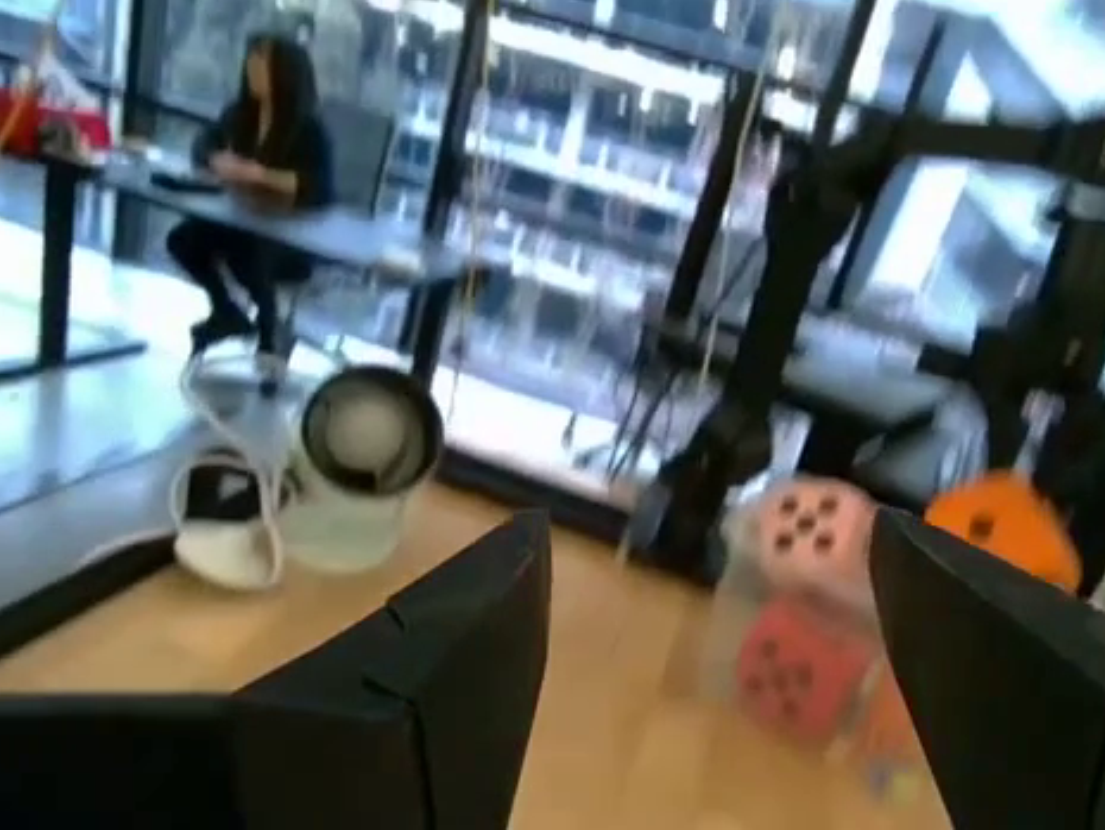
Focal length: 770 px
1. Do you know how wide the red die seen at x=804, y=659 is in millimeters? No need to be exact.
Around 88 millimeters
